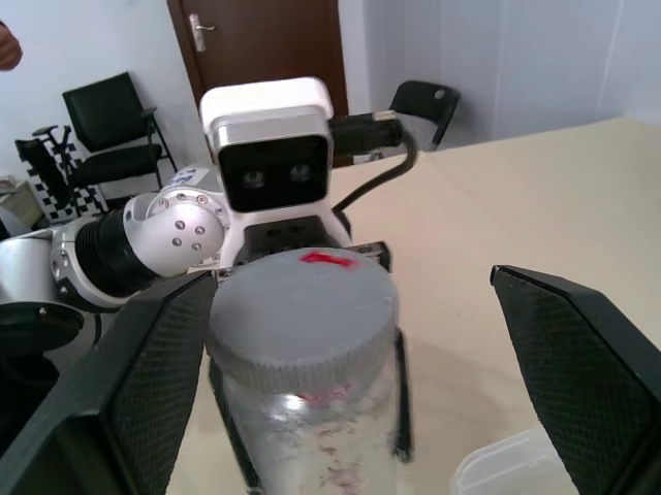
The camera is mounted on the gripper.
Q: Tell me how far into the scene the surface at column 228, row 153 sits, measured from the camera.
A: 14.4 centimetres
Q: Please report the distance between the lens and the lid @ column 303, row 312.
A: 9.9 centimetres
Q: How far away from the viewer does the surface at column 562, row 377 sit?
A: 7.4 centimetres
